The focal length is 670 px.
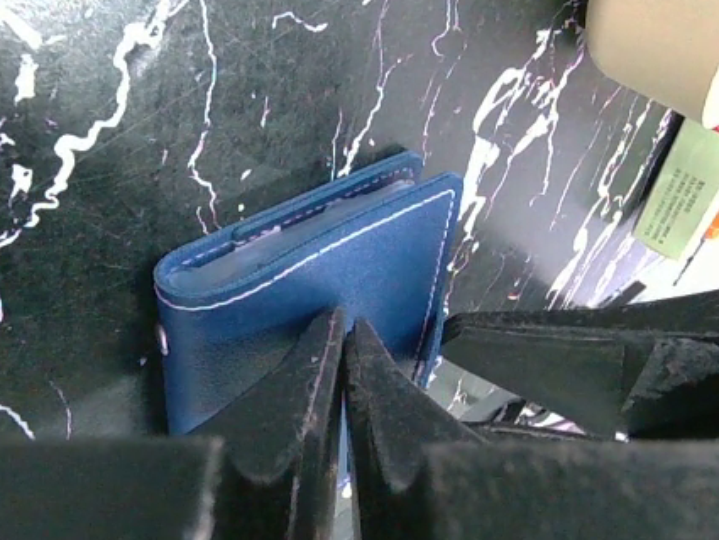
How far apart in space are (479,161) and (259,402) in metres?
0.127

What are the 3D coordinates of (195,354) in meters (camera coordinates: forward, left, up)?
(0.123, 0.030, -0.016)

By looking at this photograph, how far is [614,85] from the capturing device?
0.812 feet

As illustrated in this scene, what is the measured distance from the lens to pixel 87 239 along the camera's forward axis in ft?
0.349

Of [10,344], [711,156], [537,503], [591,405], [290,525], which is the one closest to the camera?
[537,503]

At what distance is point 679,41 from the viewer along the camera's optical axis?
0.540 feet

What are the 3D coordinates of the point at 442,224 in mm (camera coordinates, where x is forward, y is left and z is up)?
(159, -20, 11)

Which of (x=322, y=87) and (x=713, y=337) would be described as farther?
(x=713, y=337)

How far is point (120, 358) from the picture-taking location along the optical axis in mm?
130

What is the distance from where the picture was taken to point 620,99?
0.262 metres

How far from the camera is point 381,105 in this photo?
0.145 metres

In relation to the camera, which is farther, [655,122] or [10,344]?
[655,122]

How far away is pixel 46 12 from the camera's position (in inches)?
3.15

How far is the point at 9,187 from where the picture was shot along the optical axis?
0.297ft

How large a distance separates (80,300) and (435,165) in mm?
101

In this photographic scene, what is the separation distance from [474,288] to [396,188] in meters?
0.115

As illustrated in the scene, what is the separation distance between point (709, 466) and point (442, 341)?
153 millimetres

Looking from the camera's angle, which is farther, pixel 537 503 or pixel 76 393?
pixel 76 393

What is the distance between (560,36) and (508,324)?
0.085 metres

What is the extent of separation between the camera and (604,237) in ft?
1.261

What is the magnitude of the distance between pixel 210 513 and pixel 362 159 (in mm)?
120

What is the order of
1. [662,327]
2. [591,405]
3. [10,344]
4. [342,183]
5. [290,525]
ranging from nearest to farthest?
[290,525]
[10,344]
[342,183]
[662,327]
[591,405]

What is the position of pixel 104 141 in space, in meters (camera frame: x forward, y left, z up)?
(0.097, 0.038, 0.019)
